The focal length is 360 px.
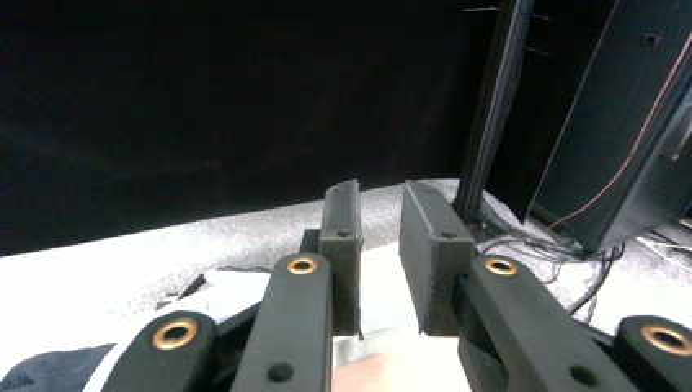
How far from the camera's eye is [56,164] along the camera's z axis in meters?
1.047

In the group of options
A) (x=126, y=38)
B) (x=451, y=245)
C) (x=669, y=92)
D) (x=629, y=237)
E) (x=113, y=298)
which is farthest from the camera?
(x=629, y=237)

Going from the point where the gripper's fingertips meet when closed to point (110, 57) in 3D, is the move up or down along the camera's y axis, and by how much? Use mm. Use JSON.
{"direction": "up", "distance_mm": 378}

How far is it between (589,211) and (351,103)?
3.438ft

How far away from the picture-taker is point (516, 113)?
139.4 cm

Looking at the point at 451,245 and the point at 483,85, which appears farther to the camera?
the point at 483,85

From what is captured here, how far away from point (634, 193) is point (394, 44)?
1.035m

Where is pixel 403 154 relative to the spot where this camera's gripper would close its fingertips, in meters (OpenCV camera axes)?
(0.245, -0.184, 1.431)

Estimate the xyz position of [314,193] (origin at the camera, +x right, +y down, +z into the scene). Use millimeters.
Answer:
(-129, -7, 1477)

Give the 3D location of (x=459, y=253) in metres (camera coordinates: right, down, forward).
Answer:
(0.024, 0.012, 0.075)

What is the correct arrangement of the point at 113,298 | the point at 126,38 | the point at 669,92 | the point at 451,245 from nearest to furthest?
1. the point at 451,245
2. the point at 126,38
3. the point at 669,92
4. the point at 113,298

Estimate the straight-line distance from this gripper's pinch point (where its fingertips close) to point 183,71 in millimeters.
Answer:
1106

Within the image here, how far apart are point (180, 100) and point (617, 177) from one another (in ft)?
5.014

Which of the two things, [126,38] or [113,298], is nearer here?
[126,38]

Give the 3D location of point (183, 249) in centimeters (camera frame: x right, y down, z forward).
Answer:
(-67.8, 22.6, 148.4)

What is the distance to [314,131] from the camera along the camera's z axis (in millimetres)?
1312

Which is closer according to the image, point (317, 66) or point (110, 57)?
point (110, 57)

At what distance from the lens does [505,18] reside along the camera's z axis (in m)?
1.211

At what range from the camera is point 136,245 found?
149.7 centimetres

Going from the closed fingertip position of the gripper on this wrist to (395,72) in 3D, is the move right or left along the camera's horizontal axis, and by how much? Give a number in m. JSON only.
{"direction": "right", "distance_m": 0.176}

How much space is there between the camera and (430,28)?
1.244 m

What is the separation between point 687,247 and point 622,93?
90.5cm

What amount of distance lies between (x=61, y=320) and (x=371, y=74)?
1.358m

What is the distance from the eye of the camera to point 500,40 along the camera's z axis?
124.7 cm

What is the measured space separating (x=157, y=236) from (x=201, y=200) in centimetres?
42.4

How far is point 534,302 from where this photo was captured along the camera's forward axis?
6.0 centimetres

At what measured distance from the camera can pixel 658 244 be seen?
63.14 inches
